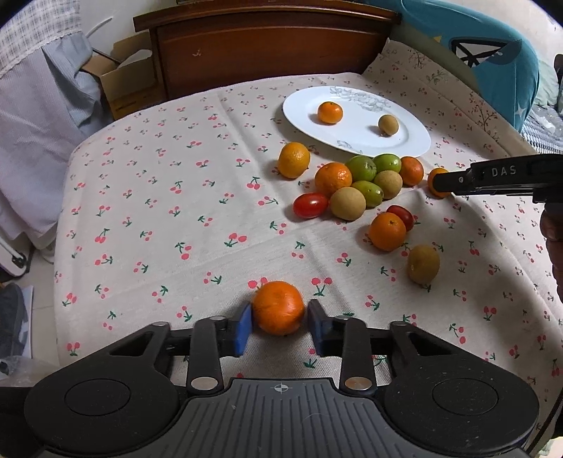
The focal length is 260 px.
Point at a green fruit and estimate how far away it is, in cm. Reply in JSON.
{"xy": [370, 190], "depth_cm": 21.4}
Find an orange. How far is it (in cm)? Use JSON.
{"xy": [278, 307], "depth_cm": 14.7}
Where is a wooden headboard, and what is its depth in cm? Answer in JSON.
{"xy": [206, 43], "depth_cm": 32.9}
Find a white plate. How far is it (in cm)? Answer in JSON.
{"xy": [356, 134], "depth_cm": 29.8}
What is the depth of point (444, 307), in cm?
16.9
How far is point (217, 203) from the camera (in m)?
0.226
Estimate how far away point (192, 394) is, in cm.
5.7
